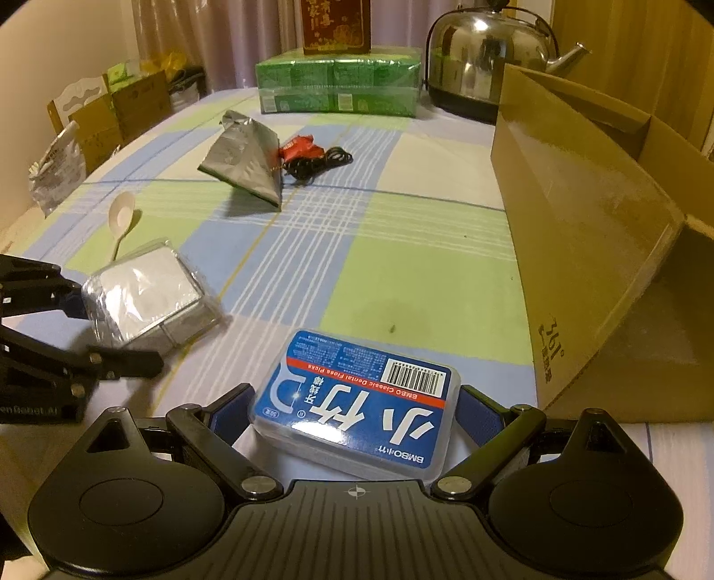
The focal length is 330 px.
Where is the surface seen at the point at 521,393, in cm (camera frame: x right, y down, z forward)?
(9.3, 4.7, 16.6)

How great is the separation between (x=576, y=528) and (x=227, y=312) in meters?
0.210

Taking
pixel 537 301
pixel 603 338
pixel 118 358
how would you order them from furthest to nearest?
pixel 537 301 > pixel 118 358 > pixel 603 338

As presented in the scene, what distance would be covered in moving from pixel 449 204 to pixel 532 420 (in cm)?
24.7

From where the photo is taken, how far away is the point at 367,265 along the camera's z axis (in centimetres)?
23.5

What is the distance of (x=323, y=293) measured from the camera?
0.217 metres

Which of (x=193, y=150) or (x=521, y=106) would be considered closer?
(x=521, y=106)

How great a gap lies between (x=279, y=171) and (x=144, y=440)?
29.7 centimetres

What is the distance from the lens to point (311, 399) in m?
0.118

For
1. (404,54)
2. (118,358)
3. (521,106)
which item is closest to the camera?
(118,358)

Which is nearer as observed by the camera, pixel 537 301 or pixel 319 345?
pixel 319 345

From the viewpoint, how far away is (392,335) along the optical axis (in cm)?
19.4

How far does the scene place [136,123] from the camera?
91.7 centimetres

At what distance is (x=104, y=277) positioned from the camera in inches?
6.85

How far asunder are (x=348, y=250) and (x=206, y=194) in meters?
0.182

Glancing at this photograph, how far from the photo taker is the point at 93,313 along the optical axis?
0.160 metres

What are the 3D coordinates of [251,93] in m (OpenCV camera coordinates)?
(-0.228, -0.480, 0.603)

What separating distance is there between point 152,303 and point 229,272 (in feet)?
0.223

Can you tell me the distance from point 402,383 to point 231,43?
5.734ft

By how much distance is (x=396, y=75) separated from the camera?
398mm

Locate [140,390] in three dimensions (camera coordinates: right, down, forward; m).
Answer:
(-0.129, 0.048, 0.167)

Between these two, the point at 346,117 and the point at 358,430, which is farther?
the point at 346,117

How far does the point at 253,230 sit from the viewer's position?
266mm
